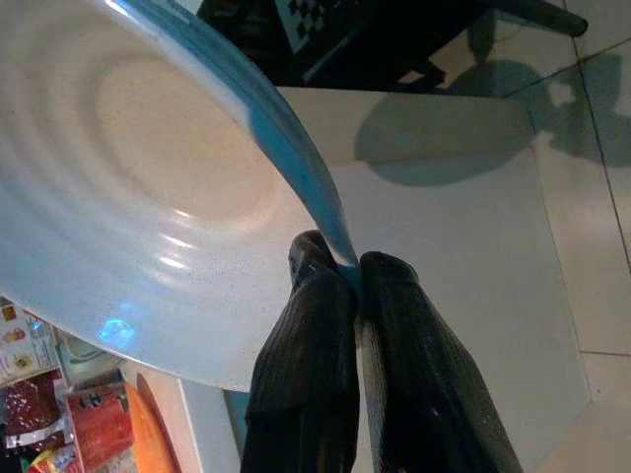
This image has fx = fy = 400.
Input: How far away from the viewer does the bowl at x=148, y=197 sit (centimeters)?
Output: 16 cm
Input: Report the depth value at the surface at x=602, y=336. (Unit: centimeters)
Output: 76 cm
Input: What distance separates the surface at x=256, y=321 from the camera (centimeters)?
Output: 16 cm
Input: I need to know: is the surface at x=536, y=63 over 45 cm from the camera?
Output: yes
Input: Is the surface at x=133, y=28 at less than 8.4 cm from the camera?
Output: yes
